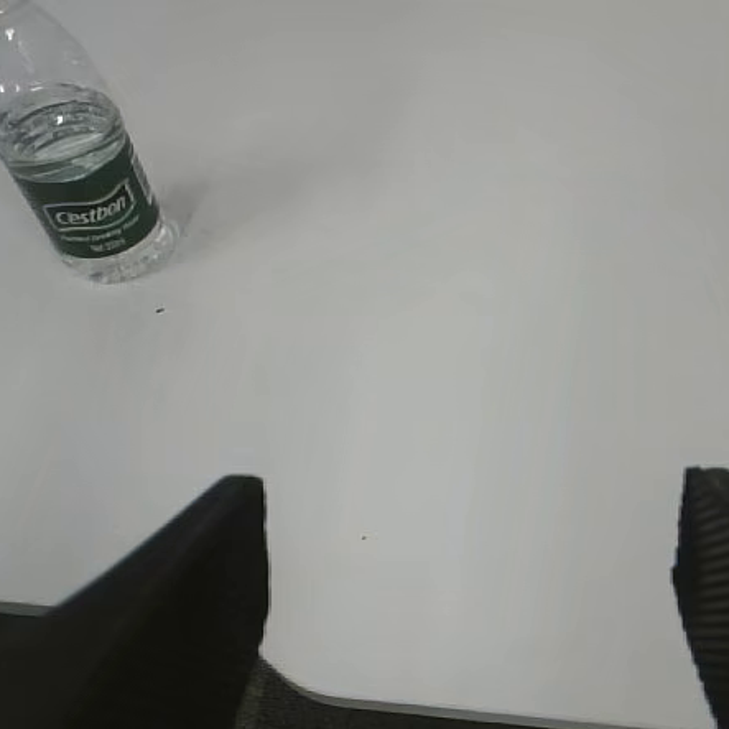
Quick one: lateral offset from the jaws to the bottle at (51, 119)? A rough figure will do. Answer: left 19 centimeters
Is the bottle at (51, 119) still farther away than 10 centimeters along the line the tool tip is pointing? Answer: yes
